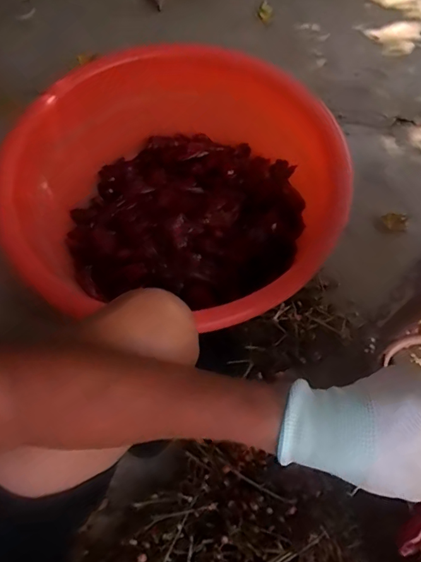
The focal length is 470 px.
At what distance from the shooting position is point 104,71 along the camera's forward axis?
0.870 meters

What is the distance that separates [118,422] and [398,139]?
97.9cm

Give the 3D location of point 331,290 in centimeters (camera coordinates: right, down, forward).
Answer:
(24.0, 1.9, 92.4)

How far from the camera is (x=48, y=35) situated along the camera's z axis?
1.294 metres

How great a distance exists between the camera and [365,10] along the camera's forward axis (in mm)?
1183

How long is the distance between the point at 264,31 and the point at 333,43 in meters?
0.173

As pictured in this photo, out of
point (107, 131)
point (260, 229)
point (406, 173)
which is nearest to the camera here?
point (260, 229)

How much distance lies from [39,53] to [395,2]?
3.294ft

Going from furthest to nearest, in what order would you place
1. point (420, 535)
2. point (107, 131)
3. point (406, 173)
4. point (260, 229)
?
point (406, 173) → point (107, 131) → point (260, 229) → point (420, 535)

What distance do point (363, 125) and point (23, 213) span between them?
755 millimetres

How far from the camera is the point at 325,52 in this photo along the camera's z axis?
44.00 inches

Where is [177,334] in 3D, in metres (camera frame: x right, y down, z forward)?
(-0.029, 0.046, 0.409)

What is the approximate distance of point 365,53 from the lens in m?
1.107

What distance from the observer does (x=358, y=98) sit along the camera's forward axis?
1.063 meters

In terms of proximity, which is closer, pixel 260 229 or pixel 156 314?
pixel 156 314

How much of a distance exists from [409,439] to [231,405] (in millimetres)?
107

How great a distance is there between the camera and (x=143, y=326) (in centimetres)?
39.4

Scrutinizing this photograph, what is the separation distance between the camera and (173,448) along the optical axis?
0.797m

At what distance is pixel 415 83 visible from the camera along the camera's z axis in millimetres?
1067

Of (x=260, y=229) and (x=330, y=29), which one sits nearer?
(x=260, y=229)

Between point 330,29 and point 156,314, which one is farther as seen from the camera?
point 330,29

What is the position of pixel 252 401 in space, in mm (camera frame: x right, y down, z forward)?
(27, 79, 307)

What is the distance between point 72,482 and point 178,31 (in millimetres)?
1131
